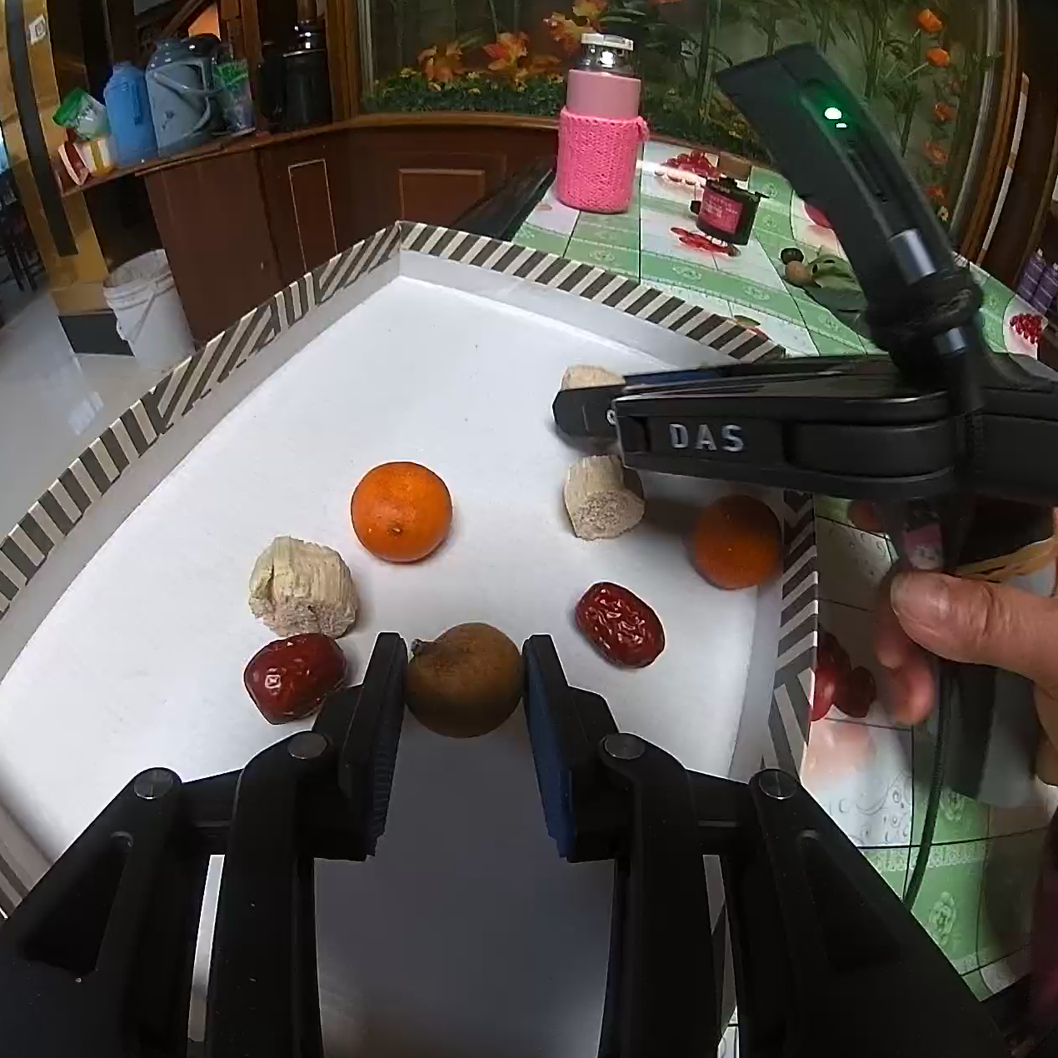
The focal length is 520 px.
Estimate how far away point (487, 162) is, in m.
1.050
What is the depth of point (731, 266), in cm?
35.8
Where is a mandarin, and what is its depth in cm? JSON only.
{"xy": [401, 509], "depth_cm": 14.6}
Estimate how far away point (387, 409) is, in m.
0.206
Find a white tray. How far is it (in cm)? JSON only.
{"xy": [466, 941], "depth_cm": 9.7}
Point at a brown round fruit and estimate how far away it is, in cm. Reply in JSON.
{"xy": [466, 678], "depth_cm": 10.6}
